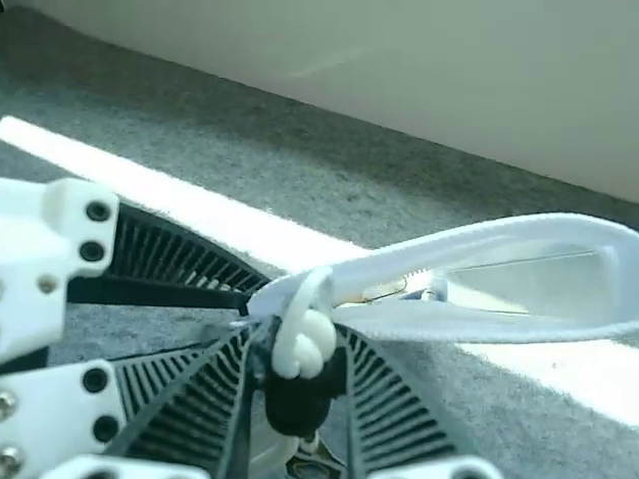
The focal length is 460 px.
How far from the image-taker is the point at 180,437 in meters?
0.083

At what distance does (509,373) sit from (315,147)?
11.06 inches

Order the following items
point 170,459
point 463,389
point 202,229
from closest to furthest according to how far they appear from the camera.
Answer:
point 170,459
point 463,389
point 202,229

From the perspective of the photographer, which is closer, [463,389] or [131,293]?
[131,293]

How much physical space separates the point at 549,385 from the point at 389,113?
318mm

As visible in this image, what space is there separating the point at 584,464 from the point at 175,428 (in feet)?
0.905

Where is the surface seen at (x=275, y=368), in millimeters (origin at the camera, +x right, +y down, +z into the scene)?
(-11, 31, 111)

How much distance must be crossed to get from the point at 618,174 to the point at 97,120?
0.520 meters

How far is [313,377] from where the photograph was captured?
11.4cm

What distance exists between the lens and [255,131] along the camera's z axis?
488 millimetres

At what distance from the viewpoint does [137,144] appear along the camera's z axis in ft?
1.490

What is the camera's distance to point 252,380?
108 millimetres

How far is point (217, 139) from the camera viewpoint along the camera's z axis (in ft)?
1.546

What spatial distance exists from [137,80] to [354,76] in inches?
10.06

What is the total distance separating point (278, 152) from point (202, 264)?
0.339 m

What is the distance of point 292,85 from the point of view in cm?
53.2

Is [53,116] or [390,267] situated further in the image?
[53,116]

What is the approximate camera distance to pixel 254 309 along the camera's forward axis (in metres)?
0.140

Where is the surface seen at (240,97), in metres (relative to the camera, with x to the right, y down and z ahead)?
(-0.091, -0.164, 0.536)

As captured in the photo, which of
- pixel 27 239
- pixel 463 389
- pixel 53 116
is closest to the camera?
pixel 27 239

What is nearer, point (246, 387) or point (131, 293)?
point (246, 387)

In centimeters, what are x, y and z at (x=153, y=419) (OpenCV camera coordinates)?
(-3.0, 3.2, 8.4)

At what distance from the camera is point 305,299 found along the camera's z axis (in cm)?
11.9
